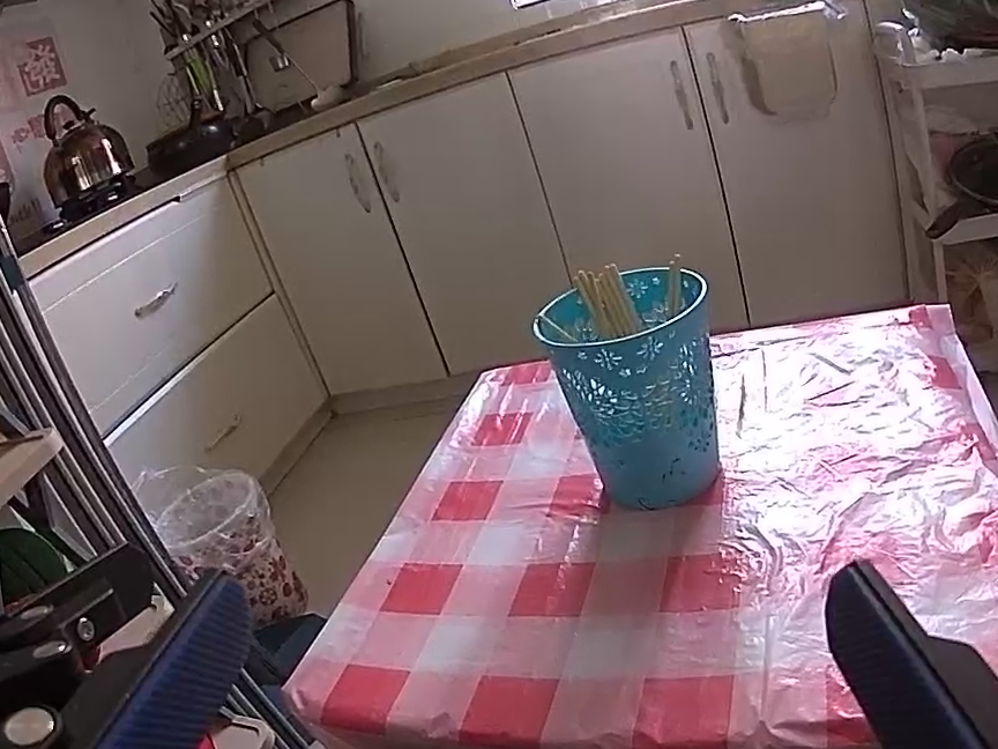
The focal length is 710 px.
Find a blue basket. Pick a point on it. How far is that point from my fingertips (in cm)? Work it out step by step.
Where the fingertips would meet: at (546, 572), depth: about 12.9 cm
Blue basket: at (639, 392), depth: about 49.6 cm
Forward = object depth - fingertip depth = 49.6 - 12.9 = 36.7 cm
Right of the fingertips: about 6.8 cm
Down from the fingertips: about -2.5 cm
Distance = sqrt(forward^2 + right^2 + down^2) = sqrt(36.7^2 + 6.8^2 + (-2.5)^2) = 37.4 cm
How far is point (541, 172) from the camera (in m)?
1.462
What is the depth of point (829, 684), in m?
0.351
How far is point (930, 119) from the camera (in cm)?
113.2
